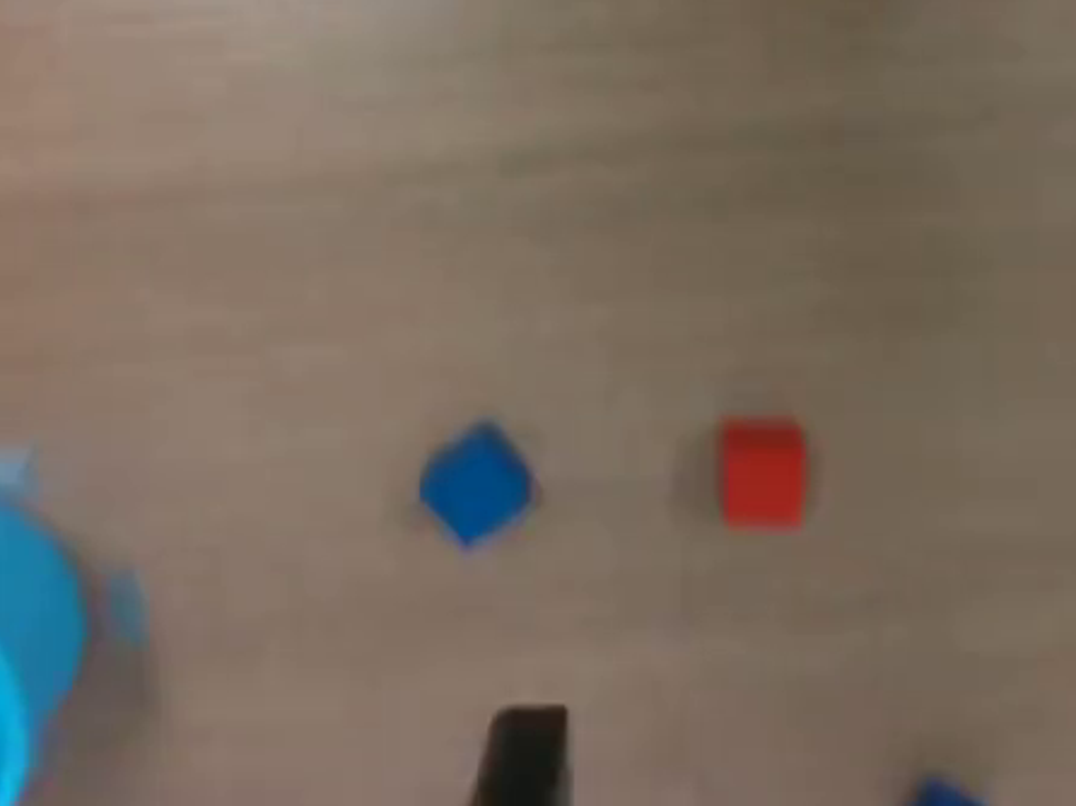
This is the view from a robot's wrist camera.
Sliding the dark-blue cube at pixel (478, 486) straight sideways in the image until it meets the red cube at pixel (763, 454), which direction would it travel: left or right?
right
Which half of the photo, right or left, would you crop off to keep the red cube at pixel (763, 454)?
left
